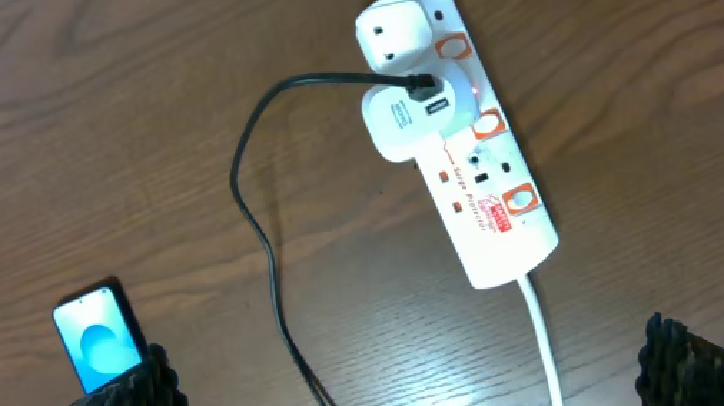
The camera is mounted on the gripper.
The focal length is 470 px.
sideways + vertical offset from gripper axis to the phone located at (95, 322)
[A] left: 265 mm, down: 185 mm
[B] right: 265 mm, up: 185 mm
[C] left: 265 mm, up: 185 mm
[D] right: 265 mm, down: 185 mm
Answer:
A
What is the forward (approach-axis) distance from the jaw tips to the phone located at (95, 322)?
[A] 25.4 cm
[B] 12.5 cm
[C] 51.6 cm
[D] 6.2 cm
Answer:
A
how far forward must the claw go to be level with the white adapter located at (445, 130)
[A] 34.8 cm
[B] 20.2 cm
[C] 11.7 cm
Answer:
B
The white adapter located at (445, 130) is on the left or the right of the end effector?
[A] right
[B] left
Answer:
A
